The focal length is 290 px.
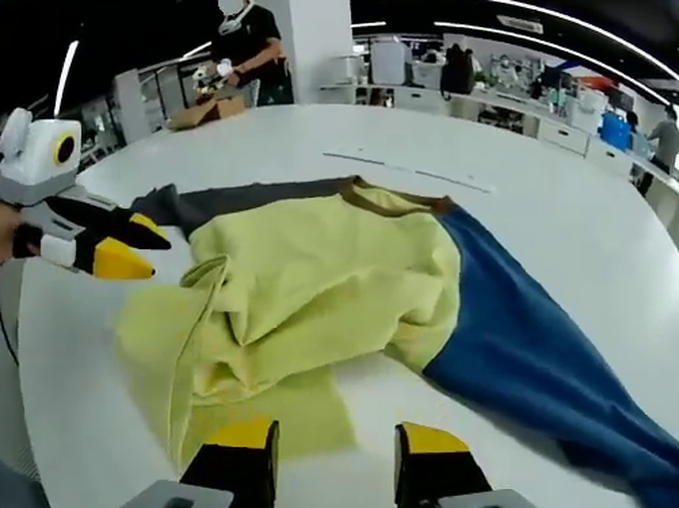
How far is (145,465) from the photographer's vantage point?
10.3 centimetres

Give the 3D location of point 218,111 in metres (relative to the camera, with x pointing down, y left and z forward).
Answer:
(-0.647, 0.520, 1.081)

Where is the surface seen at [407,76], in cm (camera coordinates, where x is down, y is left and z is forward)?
(-146.7, -55.2, 197.8)

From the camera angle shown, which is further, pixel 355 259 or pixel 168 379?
pixel 355 259

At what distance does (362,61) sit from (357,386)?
2.73m

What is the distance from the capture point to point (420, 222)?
0.27 metres

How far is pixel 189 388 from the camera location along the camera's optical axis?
0.14 metres

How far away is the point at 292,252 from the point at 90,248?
16.7cm

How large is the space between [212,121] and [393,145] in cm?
98.3

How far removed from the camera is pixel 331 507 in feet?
0.31

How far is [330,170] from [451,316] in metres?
0.31

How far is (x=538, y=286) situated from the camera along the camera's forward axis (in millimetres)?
207

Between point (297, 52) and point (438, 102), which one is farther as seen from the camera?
point (297, 52)

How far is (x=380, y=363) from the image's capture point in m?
0.16

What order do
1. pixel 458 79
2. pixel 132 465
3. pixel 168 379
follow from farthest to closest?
pixel 458 79 > pixel 168 379 > pixel 132 465

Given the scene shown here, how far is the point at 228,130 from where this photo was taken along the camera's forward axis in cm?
82.7

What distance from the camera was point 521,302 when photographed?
18.9cm
